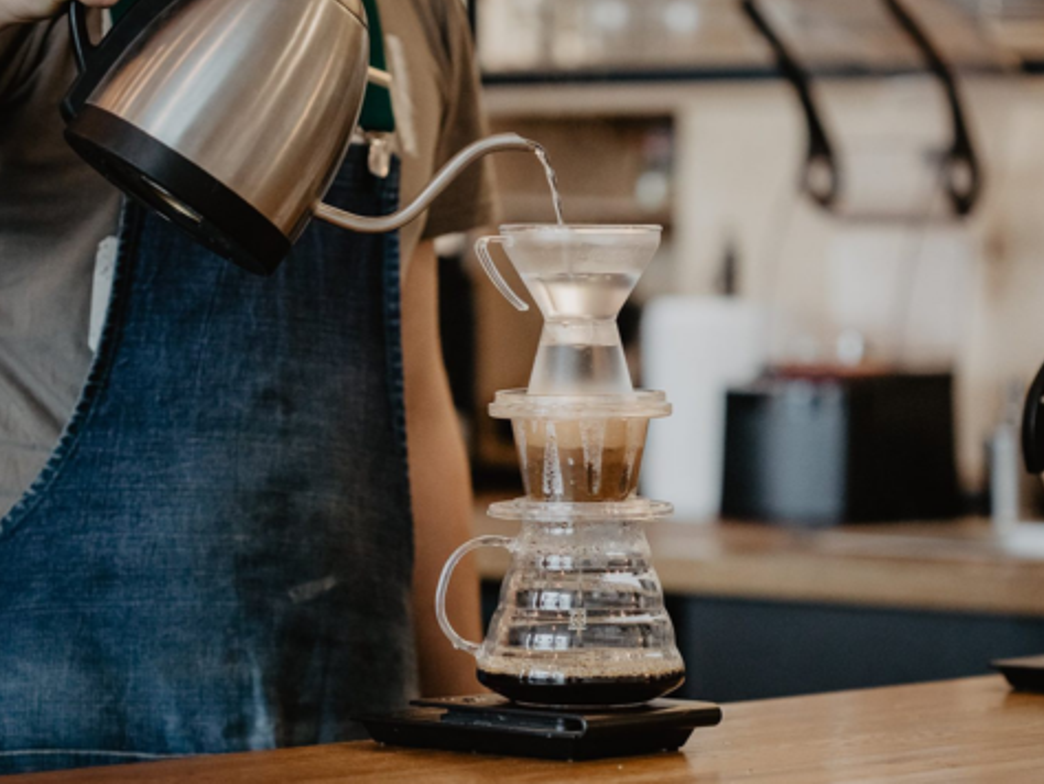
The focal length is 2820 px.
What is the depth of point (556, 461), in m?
1.545
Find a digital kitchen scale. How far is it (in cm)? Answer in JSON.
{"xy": [542, 727], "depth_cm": 151.9}
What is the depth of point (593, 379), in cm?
155.1
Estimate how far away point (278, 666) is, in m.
1.811
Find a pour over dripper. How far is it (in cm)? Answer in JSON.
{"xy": [575, 298], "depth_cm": 155.6}
